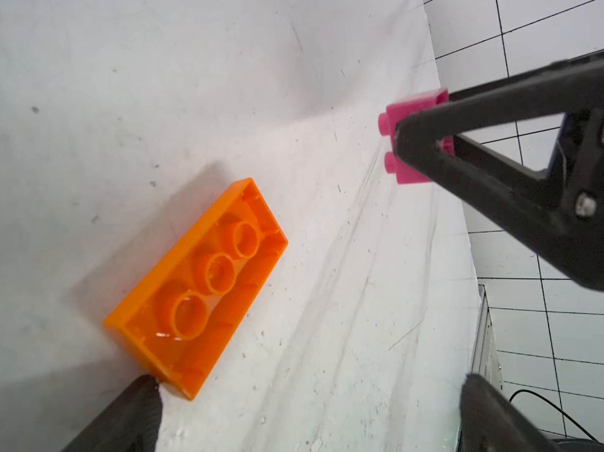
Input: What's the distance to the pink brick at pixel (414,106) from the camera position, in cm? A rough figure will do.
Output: 14
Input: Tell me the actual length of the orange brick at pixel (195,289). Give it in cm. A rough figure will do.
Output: 6
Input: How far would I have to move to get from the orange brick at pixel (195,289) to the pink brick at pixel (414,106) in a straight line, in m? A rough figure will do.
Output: 0.11
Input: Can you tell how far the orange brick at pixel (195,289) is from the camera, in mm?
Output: 105
